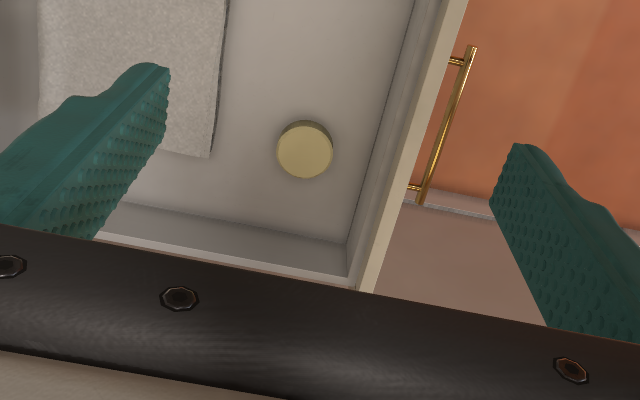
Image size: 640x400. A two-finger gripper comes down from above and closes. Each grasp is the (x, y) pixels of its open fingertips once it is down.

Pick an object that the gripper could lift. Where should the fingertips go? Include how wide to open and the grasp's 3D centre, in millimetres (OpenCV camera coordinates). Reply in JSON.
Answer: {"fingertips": [[269, 141], [340, 150]], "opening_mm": 90, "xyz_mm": [-19, -68, 708]}

